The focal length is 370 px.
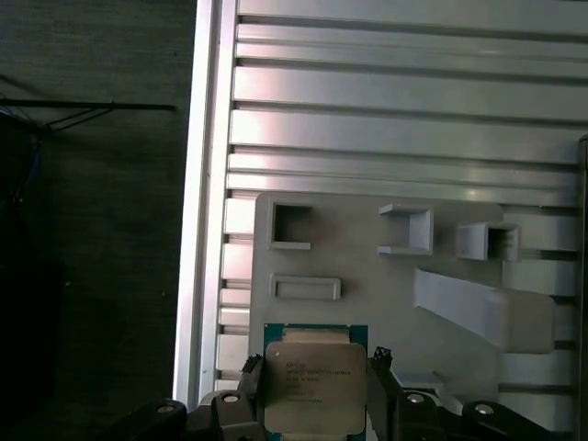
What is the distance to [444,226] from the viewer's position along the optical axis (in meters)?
0.316

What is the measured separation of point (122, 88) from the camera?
46.17 inches

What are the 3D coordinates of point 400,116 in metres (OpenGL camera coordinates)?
(0.096, 0.098, -0.325)

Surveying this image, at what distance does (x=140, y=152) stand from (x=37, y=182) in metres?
0.345

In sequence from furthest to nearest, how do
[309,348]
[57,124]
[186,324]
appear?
[57,124], [186,324], [309,348]

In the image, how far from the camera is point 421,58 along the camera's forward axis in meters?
0.325

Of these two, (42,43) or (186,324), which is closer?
(186,324)

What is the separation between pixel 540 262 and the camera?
321 mm

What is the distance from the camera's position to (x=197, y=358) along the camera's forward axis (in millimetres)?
320

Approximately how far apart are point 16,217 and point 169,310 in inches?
21.20

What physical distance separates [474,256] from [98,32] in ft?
4.463

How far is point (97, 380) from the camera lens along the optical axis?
1.128 m

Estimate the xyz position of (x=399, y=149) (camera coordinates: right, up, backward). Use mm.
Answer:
(95, 68, -323)

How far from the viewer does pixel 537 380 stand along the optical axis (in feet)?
1.045

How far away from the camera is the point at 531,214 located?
1.061 ft

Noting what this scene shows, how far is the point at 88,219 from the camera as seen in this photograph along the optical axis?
1.149m

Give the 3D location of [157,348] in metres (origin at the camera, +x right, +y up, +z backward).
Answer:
(-0.422, -0.384, -1.129)

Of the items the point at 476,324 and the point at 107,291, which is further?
the point at 107,291

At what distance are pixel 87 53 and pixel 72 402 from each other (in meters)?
1.122

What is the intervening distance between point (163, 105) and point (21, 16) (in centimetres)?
56.9

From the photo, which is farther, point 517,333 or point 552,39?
point 552,39

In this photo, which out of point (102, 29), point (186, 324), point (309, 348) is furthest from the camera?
point (102, 29)

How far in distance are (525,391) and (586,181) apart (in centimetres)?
19.1
